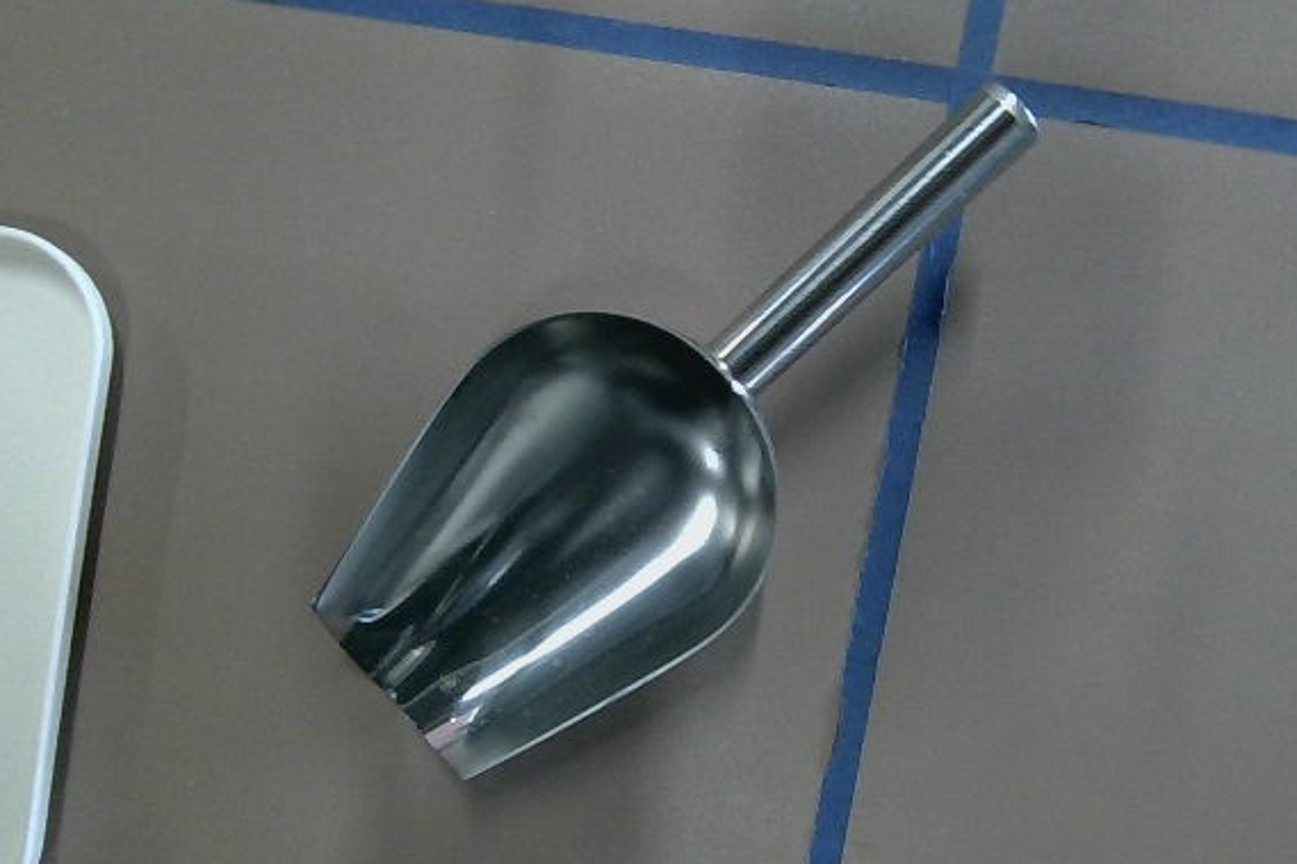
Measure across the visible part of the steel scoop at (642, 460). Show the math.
Real size ≈ 21.8 cm
Edge pixels: (375, 683), (1033, 134)
Size in the image = √((1033 - 375)² + (683 - 134)²) = 857 px
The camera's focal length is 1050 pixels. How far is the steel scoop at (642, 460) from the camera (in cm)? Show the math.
Distance = focal length × real size / size in the image = 1050 × 21.8 / 857 = 26.7 cm
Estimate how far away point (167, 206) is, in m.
0.298
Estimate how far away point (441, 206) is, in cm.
29.4
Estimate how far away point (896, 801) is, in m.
0.302
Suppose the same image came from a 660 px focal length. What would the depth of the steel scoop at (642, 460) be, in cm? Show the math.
Distance = focal length × real size / size in the image = 660 × 21.8 / 857 = 16.8 cm
